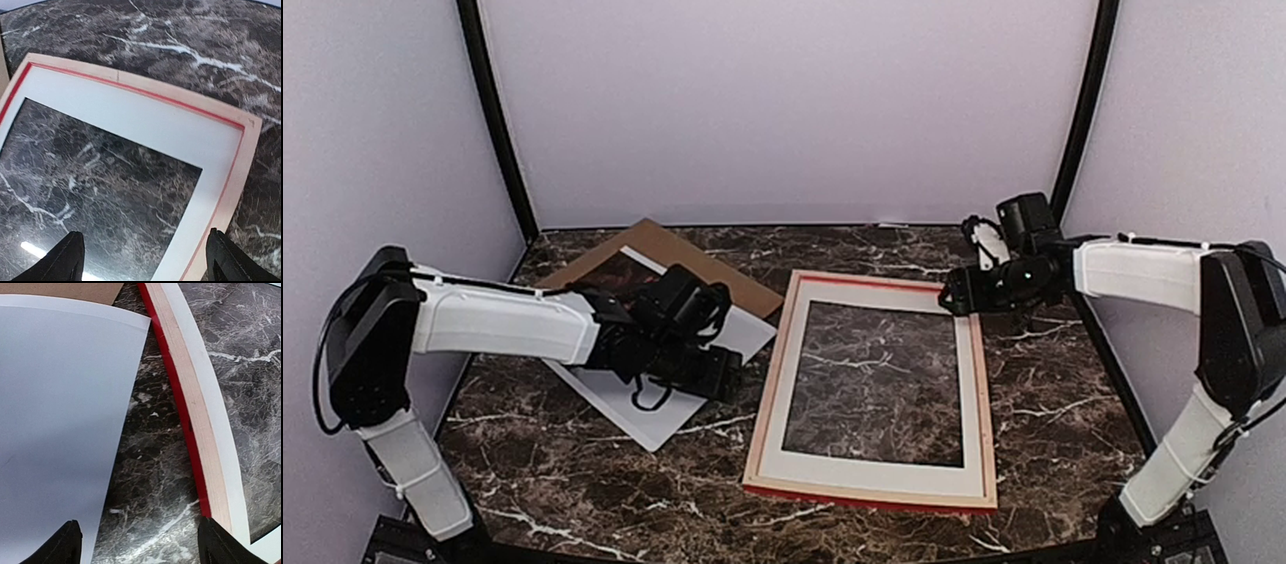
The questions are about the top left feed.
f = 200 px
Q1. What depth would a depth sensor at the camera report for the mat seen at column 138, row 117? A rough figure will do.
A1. 214 millimeters

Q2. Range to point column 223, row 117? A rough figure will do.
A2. 182 millimeters

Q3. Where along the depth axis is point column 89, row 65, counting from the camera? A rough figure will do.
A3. 226 millimeters

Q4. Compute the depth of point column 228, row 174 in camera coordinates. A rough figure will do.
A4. 178 millimeters

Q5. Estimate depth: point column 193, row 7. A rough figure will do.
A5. 246 millimeters

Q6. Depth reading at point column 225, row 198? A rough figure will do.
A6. 164 millimeters

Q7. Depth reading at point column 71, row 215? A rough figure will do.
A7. 205 millimeters

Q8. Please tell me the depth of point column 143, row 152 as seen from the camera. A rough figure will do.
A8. 207 millimeters

